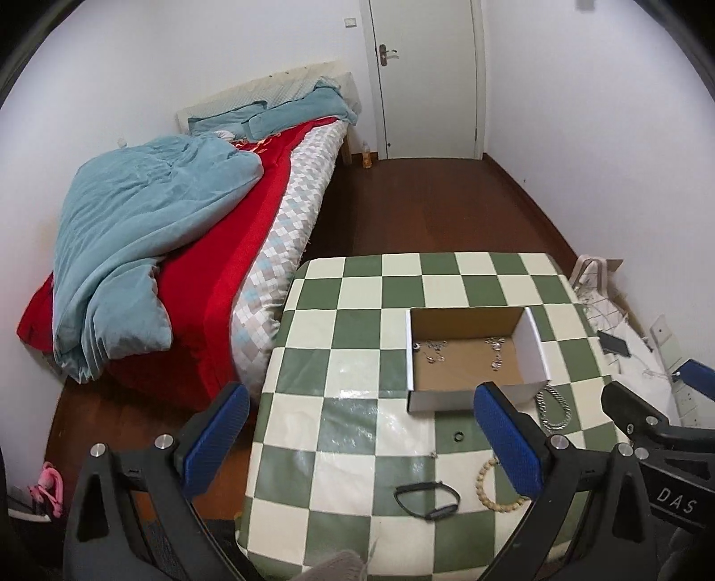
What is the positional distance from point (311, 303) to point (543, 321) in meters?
0.420

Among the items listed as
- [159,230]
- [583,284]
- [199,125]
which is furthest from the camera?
[199,125]

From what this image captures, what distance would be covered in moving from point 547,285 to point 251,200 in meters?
0.795

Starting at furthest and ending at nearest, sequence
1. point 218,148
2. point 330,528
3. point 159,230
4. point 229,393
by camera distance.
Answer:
point 218,148
point 159,230
point 330,528
point 229,393

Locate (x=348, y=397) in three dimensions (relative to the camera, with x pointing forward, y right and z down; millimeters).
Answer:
(365, -15, 130)

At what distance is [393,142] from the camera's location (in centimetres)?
203.9

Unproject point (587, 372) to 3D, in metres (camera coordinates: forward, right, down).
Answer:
(0.322, 0.372, 0.114)

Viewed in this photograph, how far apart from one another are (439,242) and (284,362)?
1.095 metres

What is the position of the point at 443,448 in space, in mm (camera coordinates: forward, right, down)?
(300, 106, 183)

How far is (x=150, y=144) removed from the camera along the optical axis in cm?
85.1

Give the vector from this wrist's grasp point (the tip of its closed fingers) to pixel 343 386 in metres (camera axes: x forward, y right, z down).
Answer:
(0.247, -0.022, 0.084)

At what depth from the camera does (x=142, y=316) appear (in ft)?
1.258

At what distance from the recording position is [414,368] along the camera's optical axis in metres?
0.382

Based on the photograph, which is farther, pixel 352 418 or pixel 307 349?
pixel 307 349

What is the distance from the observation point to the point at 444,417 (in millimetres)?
328

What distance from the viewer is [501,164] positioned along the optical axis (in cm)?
175.5

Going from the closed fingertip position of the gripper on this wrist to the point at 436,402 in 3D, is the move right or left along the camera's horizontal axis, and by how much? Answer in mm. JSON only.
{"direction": "right", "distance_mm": 94}

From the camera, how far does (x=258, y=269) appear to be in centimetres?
54.1

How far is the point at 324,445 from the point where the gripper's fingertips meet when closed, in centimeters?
24.6

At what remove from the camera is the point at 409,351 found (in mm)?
321

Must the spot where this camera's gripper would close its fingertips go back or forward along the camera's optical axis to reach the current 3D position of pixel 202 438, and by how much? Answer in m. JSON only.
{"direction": "back", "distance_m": 0.063}

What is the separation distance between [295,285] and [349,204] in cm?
125.4

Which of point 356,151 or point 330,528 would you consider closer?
point 330,528

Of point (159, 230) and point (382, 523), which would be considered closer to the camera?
point (382, 523)

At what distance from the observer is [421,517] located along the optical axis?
24.3 centimetres

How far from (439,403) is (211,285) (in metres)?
0.450

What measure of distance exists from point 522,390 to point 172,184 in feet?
3.219
